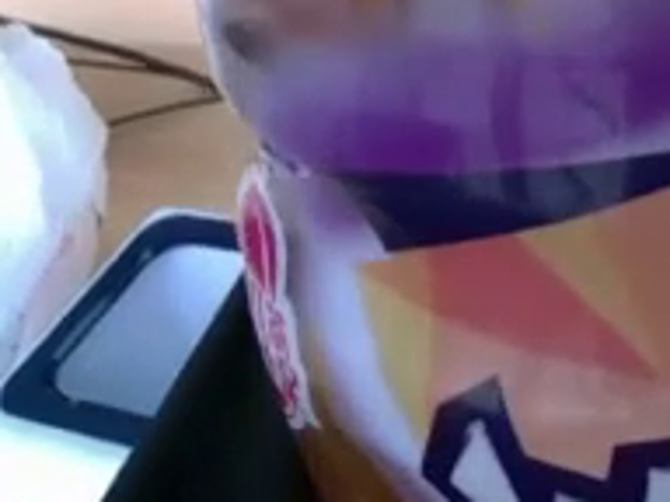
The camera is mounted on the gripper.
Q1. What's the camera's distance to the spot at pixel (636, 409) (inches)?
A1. 2.8

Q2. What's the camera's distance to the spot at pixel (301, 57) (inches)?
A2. 2.7

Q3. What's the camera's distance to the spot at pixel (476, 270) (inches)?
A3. 2.7

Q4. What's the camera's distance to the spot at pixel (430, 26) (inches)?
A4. 2.5

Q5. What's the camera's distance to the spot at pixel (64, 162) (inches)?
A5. 19.7

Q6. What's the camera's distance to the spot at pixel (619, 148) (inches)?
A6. 2.5

